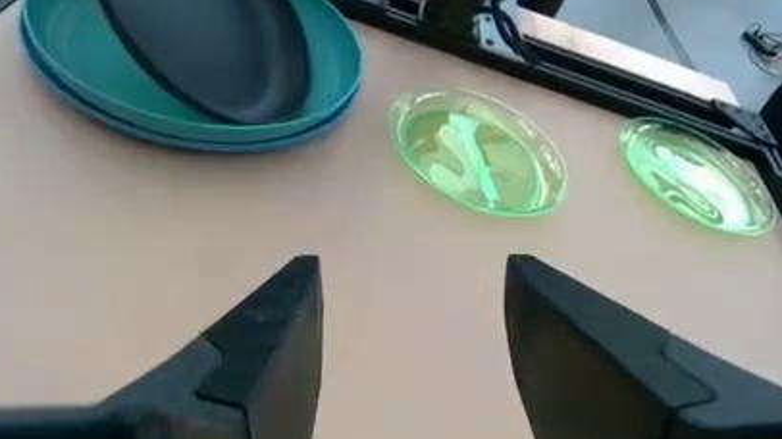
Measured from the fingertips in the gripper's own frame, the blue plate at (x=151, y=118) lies 13.8 cm left, 4.0 cm down and 29.6 cm forward.
